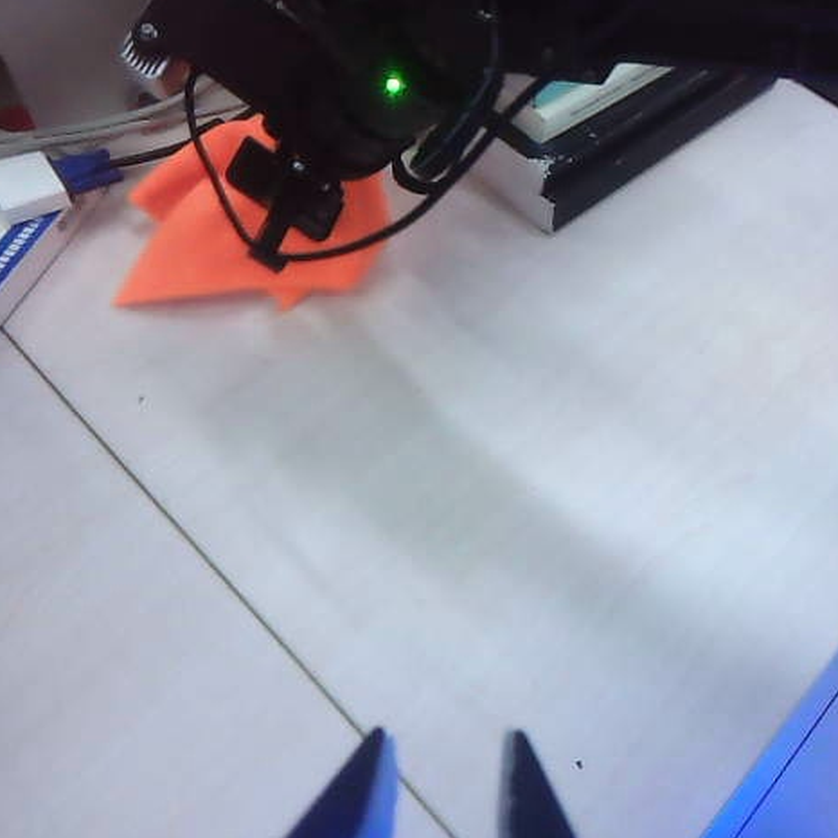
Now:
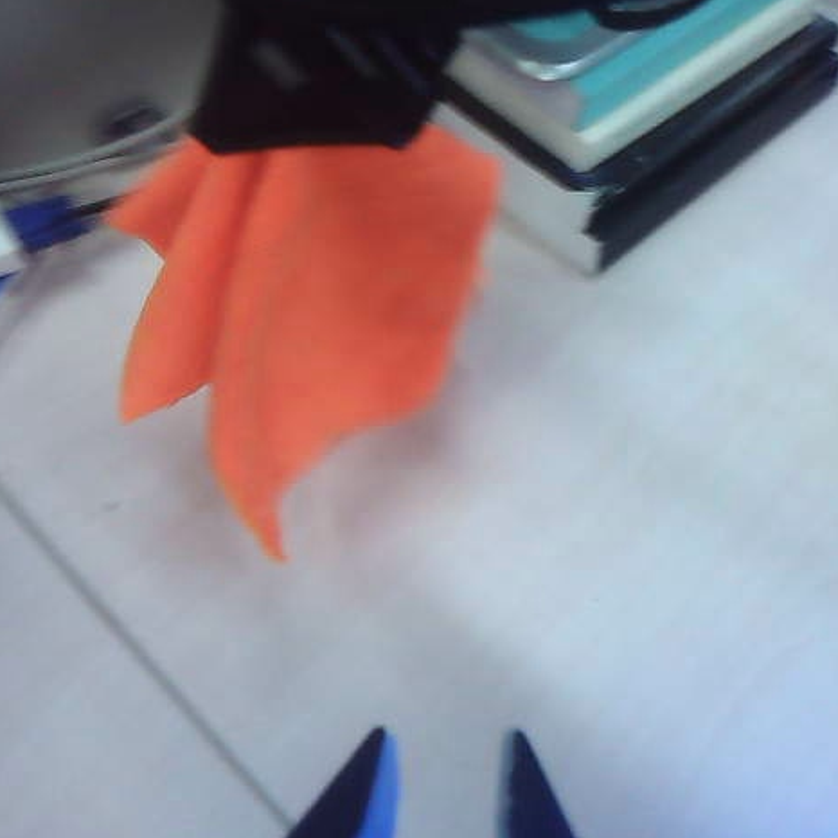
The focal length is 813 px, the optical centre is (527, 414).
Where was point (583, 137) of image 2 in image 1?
[542, 113]
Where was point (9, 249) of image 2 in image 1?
[56, 190]
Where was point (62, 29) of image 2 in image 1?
[108, 10]
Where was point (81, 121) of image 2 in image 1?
[114, 90]
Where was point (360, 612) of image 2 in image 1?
[342, 486]
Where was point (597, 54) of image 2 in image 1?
hidden
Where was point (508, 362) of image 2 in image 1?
[473, 299]
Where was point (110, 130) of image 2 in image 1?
[138, 98]
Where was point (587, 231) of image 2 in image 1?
[543, 193]
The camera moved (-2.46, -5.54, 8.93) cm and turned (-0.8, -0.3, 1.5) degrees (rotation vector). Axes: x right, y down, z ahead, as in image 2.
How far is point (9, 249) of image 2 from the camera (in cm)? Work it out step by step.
Match in image 1: (56, 190)
Lens distortion: small
Corrected for the turn = (56, 190) rotated by (0.8, 0.3, -1.5) degrees = (54, 191)
Disparity in y = 191 − 249 = -58 px
Pixels from centre = 191 − 414 = -223 px
Depth = (focal length × move down − pixels from centre × move ahead) ÷ disparity = (813 × (-5.54) − (-223) × 8.93) ÷ (-58) = (-4504.02 − (-1991.39)) ÷ (-58) = -2512.63 ÷ (-58) = 43.3 cm
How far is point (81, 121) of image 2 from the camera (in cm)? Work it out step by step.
Match in image 1: (114, 90)
Lens distortion: small
Corrected for the turn = (114, 90) rotated by (0.8, 0.3, -1.5) degrees = (109, 89)
Disparity in y = 89 − 121 = -32 px
Pixels from centre = 89 − 414 = -325 px
Depth = (focal length × move down − pixels from centre × move ahead) ÷ disparity = (813 × (-5.54) − (-325) × 8.93) ÷ (-32) = (-4504.02 − (-2902.25)) ÷ (-32) = -1601.77 ÷ (-32) = 50.1 cm
